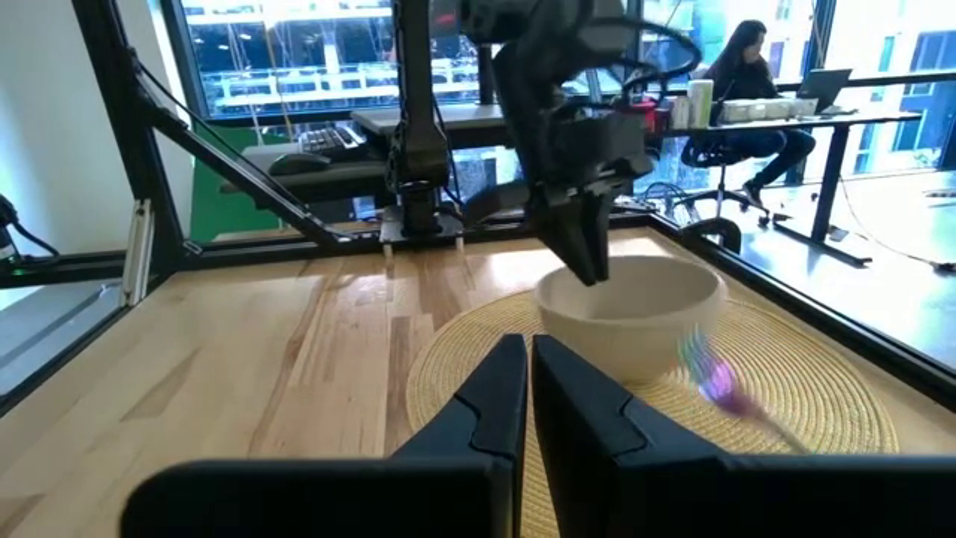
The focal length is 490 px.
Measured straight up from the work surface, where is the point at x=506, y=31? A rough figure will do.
About 11 in.
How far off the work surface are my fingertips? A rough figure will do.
About 7 in.
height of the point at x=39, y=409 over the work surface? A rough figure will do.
About 0 in.
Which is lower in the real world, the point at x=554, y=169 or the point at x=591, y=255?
The point at x=591, y=255.
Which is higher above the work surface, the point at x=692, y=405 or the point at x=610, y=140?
The point at x=610, y=140.
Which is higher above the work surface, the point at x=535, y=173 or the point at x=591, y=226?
The point at x=535, y=173.
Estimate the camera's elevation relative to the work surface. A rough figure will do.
About 10 in.
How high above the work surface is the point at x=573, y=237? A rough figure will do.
About 4 in.
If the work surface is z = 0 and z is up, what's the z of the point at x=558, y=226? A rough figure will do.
About 5 in.
